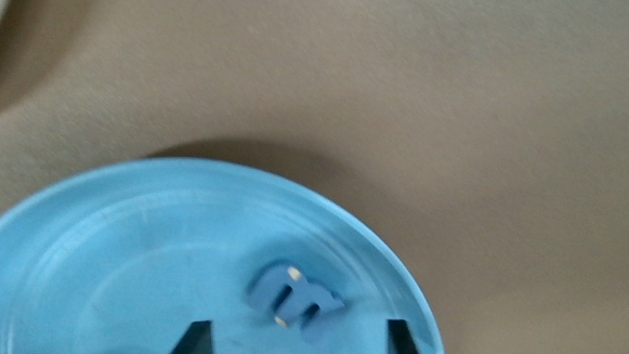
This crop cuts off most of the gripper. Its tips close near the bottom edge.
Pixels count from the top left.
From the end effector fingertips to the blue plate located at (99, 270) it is 8.7 cm.
